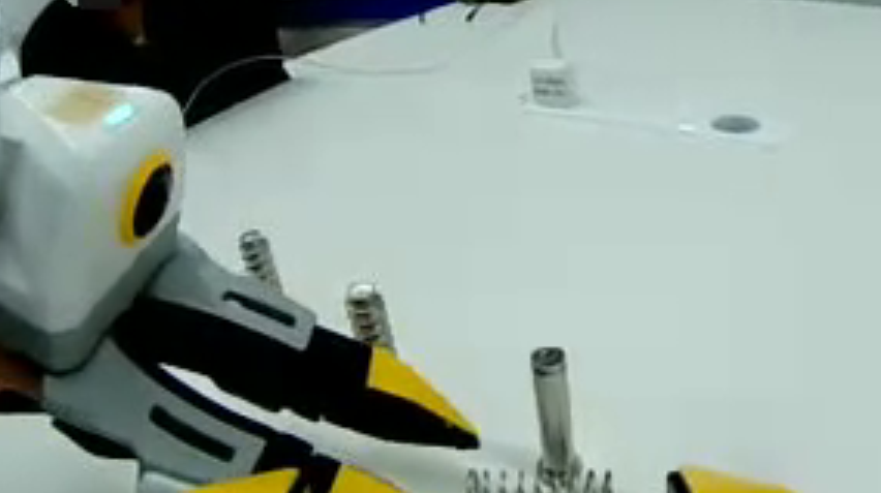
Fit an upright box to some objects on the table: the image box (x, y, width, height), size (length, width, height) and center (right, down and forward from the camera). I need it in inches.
silver metal cylinder: [530, 347, 50, 134], [0.5, 0.2, 2.2], [1.5, 2.5, 8.5] in

